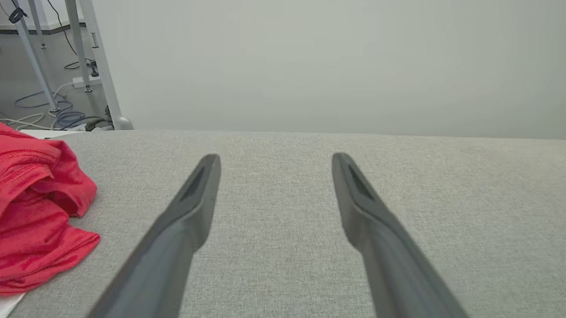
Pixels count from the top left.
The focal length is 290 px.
Point 548,225 is at a depth of 32.1 cm.
Point 185,241 lies at roughly 7.4 cm from the camera.
The z-distance from the camera to point 481,289 is 25.2 cm.
From where the picture was taken, point 537,127 is about 70.2 cm away.
The vector from point 280,230 to point 306,14 has a length of 45.8 cm.
Seen from the camera, point 306,14 lies at a depth of 56.1 cm.
